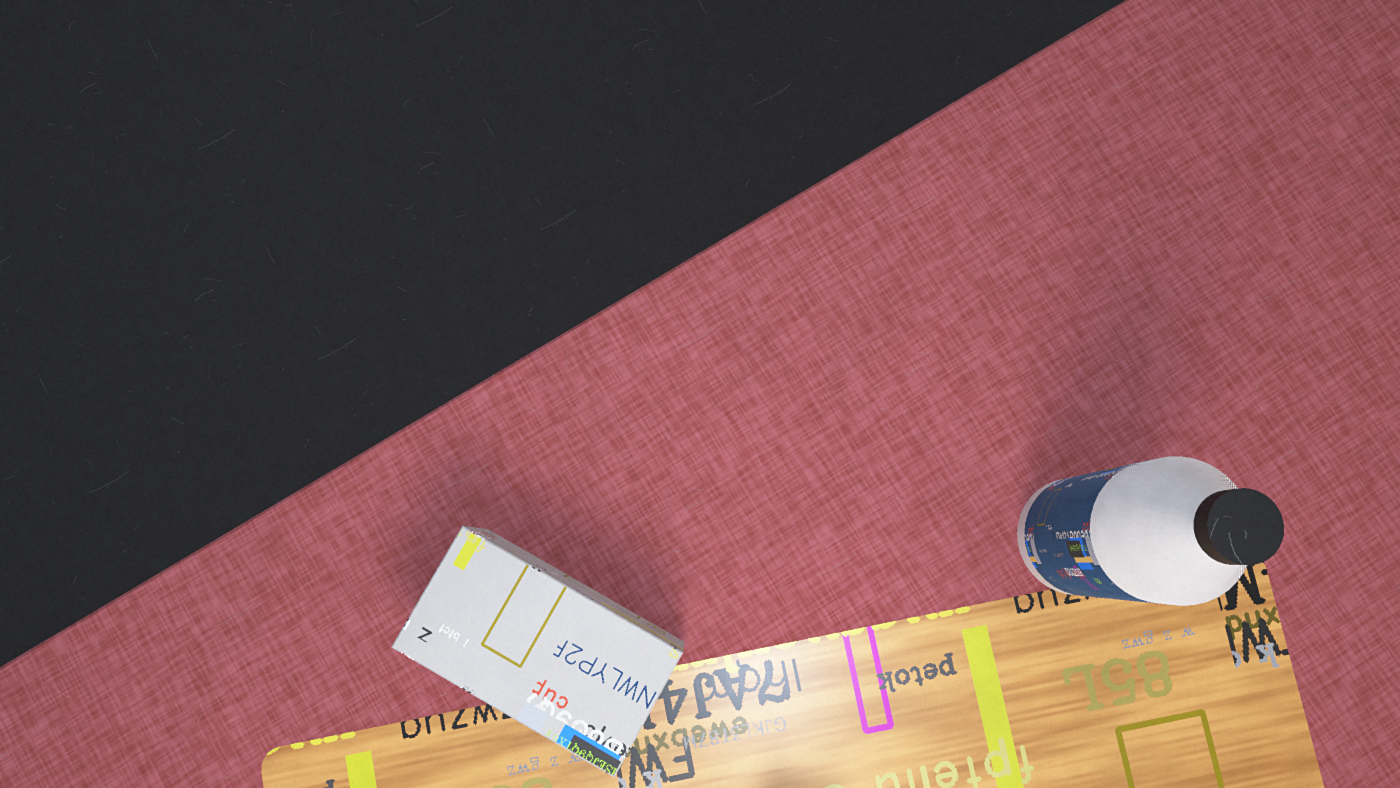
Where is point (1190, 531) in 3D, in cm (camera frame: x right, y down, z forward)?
(20.0, 5.6, 47.3)

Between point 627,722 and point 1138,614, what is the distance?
0.30 m

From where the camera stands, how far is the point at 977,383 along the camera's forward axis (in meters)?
0.67

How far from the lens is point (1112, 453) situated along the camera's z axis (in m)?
0.67

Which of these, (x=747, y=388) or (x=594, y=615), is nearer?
(x=594, y=615)

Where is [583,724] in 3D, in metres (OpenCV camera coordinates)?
(-0.057, 0.163, 0.571)

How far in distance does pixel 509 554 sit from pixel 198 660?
0.681 ft

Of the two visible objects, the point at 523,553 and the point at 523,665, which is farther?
the point at 523,553

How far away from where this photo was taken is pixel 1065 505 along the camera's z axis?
0.58m

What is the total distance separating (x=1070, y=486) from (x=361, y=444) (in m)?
1.22

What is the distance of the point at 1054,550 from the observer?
0.59m

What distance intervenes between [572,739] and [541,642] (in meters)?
0.05

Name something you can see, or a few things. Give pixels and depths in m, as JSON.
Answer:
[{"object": "bottle", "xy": [1147, 532], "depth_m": 0.493}]

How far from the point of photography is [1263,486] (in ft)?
2.17

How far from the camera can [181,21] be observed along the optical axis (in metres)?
1.71

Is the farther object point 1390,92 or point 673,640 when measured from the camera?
point 1390,92

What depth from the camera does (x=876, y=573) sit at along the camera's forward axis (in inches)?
25.79

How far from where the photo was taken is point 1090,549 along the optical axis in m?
0.54
